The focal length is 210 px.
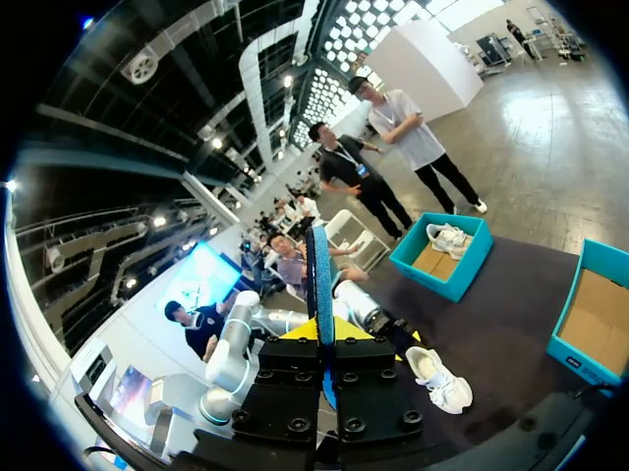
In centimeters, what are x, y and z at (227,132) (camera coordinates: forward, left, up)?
(466.0, 278.2, 299.5)

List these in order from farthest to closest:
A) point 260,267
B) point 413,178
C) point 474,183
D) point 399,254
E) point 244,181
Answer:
point 244,181
point 260,267
point 413,178
point 474,183
point 399,254

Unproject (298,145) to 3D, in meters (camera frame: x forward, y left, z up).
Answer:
(6.517, 1.028, 3.279)

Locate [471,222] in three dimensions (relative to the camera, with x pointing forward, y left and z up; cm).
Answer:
(67.0, -56.0, 7.4)

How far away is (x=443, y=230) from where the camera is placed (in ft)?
2.65

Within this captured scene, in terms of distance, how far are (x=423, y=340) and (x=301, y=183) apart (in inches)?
256.36

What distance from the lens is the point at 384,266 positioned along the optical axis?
1.15 m

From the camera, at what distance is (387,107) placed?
140.3 cm

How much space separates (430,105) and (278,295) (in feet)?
21.11

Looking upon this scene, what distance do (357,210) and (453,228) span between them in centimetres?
354.3

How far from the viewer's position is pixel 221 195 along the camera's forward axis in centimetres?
631.6

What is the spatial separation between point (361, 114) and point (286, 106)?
255.0 centimetres

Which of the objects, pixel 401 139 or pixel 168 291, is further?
pixel 168 291

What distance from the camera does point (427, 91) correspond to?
13.160 ft

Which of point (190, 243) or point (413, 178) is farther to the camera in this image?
point (190, 243)

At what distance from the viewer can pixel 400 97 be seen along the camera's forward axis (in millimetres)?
1310

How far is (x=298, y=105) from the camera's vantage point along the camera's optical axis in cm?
591.1

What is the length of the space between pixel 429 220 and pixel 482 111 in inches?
176.98

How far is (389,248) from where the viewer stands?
2.54 meters

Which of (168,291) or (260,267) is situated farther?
(260,267)

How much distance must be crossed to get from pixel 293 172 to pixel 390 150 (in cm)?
319.7

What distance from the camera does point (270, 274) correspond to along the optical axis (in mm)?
4507

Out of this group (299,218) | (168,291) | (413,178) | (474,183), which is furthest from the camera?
(299,218)
